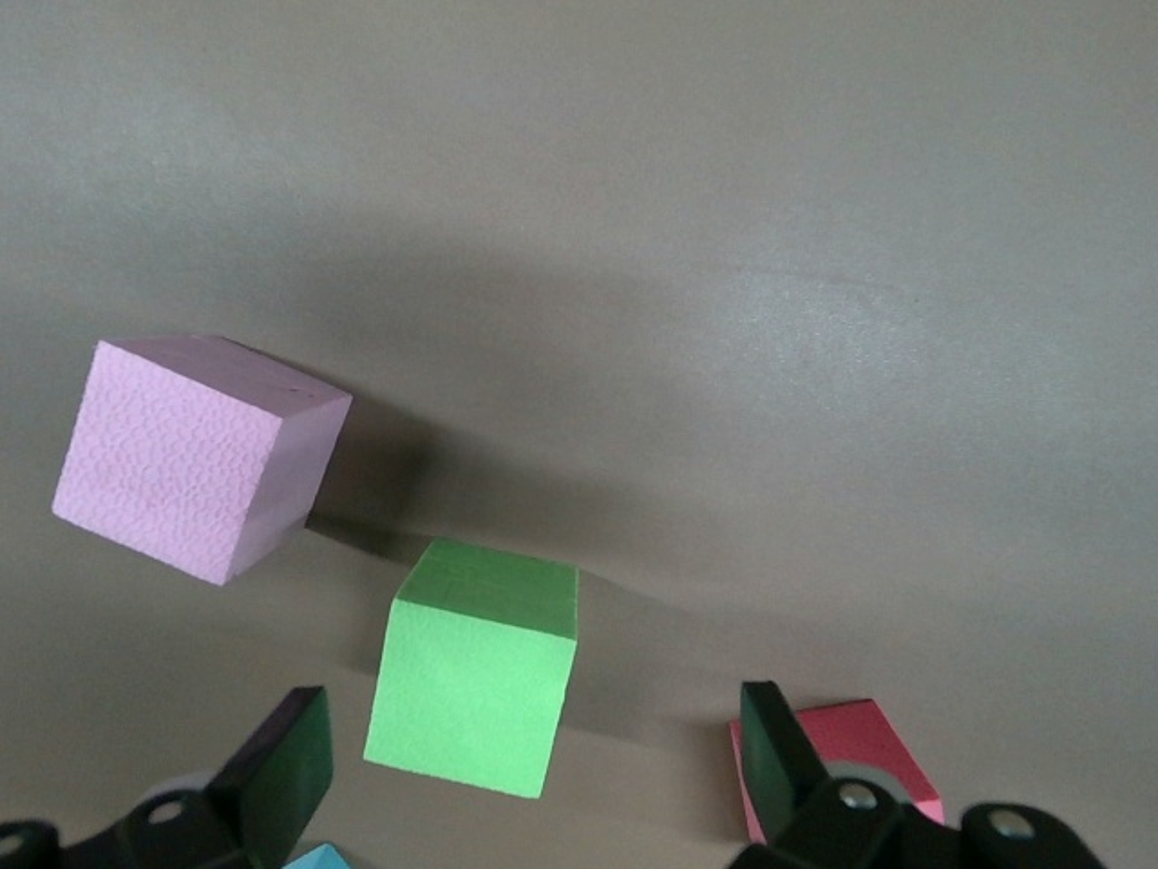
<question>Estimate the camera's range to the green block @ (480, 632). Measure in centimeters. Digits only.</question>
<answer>22.4</answer>
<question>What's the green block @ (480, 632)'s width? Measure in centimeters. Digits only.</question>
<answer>5.9</answer>
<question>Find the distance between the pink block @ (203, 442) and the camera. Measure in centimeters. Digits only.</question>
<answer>21.3</answer>
